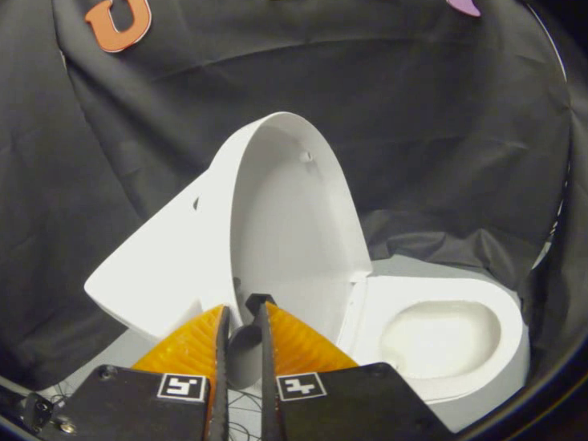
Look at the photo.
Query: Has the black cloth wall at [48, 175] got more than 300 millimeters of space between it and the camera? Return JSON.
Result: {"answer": true}
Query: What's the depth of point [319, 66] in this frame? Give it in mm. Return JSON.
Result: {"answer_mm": 649}
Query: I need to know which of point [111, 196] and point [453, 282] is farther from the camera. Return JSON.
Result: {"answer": "point [111, 196]"}
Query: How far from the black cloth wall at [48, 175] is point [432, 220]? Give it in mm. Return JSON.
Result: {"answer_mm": 1705}
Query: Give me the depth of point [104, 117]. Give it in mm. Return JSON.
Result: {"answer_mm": 824}
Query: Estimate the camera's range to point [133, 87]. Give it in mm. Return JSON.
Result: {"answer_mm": 731}
